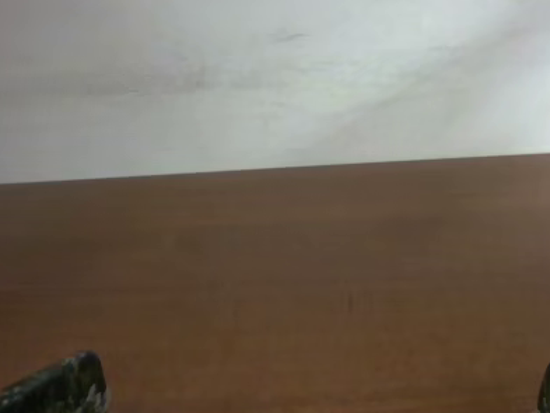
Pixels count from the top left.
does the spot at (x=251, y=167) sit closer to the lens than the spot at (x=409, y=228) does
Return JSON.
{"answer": false}
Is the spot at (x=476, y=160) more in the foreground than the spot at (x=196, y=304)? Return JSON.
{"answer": false}
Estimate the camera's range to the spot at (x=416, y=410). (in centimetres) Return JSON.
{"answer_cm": 27.3}
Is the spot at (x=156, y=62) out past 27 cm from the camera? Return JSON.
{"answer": true}
